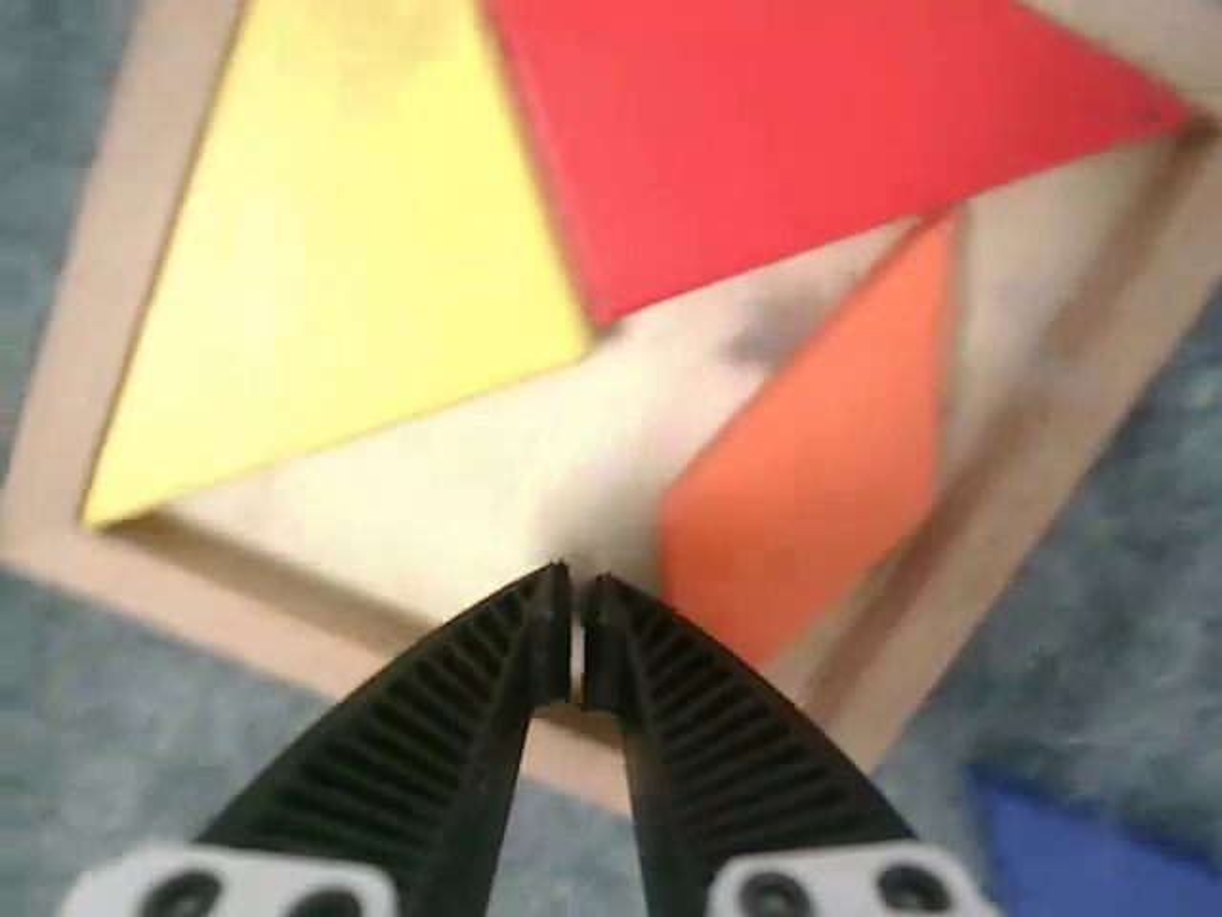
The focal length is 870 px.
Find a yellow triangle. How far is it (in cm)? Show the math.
Pixel: (363, 272)
Edge pixels: (220, 88), (344, 439)
Apparent span = √((344 - 220)² + (439 - 88)²) = 372 px
True span ≈ 4.2 cm
Distance from the camera = focal length × true span / apparent span = 870 × 4.2 / 372 = 9.8 cm
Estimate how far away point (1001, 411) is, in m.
0.11
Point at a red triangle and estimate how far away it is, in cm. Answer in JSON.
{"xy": [718, 138], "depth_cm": 9.6}
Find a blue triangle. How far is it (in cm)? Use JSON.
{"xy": [1062, 864], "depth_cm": 12.7}
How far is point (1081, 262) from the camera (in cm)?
10.6
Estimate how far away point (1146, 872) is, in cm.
12.8
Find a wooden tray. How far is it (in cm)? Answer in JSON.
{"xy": [302, 568], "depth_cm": 12.1}
